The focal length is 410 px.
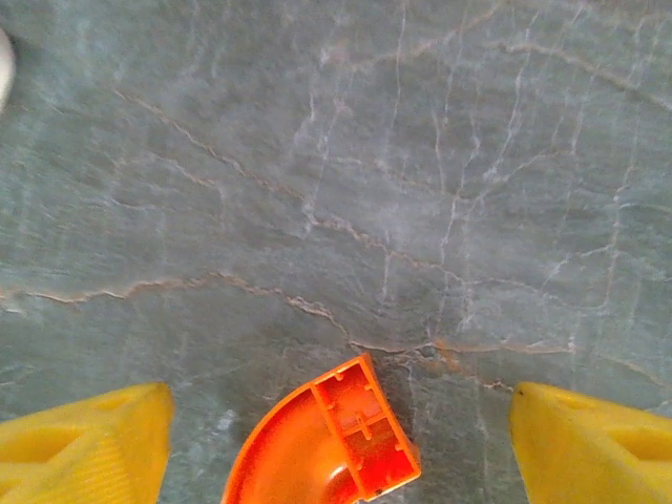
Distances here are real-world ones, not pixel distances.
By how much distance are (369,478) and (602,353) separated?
0.235ft

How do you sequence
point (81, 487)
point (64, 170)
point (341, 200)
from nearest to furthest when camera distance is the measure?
point (81, 487) → point (341, 200) → point (64, 170)

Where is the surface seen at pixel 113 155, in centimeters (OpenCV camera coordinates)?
(-8.3, -3.4, 14.9)

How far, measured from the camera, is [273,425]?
0.11 metres

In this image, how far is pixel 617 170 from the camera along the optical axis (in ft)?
0.39

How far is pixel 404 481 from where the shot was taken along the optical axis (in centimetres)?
9.7

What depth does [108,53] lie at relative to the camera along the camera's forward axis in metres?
0.16

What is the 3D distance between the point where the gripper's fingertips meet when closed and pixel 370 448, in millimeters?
19

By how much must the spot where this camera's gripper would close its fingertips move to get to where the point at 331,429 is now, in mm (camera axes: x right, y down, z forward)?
(-3, 11, 10)

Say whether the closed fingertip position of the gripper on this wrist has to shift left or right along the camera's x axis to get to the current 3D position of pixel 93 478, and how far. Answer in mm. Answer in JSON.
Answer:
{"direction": "left", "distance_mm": 40}

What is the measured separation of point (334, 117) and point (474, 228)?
0.06 metres

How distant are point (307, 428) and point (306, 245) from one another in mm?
54

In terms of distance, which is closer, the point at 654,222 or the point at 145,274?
the point at 654,222

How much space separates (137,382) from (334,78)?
12.1cm

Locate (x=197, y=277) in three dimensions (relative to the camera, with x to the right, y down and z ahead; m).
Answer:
(-0.047, 0.010, 0.136)

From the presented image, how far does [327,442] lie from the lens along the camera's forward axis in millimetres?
106

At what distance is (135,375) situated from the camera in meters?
0.13

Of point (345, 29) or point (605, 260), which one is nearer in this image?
point (605, 260)

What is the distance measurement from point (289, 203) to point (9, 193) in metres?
0.11

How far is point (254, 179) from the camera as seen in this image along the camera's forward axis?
138 mm

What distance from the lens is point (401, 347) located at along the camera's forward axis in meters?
0.12

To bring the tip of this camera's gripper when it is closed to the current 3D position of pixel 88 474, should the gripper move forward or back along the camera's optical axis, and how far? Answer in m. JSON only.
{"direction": "back", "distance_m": 0.029}

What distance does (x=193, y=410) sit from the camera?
0.423ft

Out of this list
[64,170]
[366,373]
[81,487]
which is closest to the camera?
[81,487]

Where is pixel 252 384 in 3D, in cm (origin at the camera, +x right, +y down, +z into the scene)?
(-2.7, 4.2, 12.7)

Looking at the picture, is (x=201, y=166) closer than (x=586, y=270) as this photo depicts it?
No

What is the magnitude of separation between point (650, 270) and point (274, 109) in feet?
0.41
